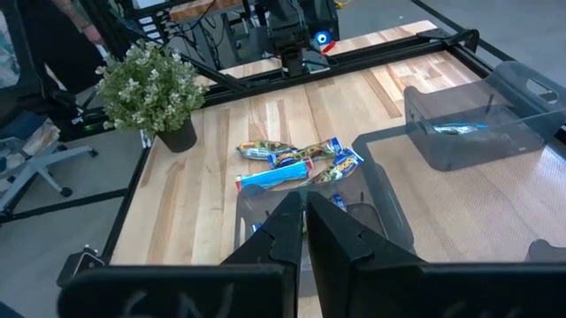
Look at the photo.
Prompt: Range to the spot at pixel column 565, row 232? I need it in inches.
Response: 13.4

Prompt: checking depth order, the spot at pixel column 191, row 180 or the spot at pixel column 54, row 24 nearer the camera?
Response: spot at pixel column 191, row 180

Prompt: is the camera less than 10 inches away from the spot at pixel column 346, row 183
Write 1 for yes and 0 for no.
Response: 0

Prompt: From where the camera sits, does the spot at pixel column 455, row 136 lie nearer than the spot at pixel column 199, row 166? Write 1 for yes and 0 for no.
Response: 1

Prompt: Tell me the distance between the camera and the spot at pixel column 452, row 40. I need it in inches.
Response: 26.0

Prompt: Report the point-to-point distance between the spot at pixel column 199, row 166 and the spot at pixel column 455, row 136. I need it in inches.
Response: 17.3

